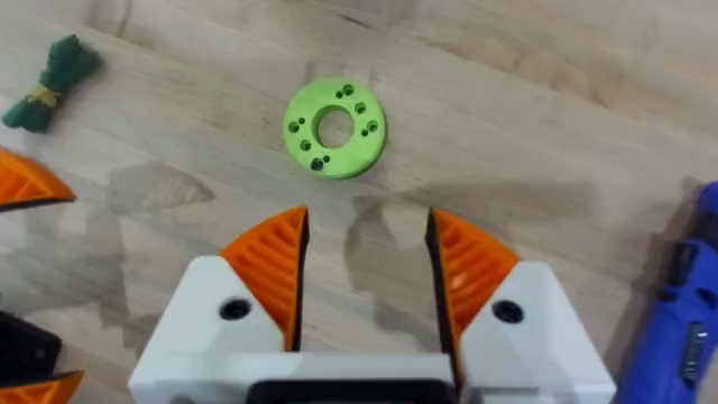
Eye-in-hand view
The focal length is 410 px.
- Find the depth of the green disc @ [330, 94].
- It's roughly 356 millimetres from the lens.
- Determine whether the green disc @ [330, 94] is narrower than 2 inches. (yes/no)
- No
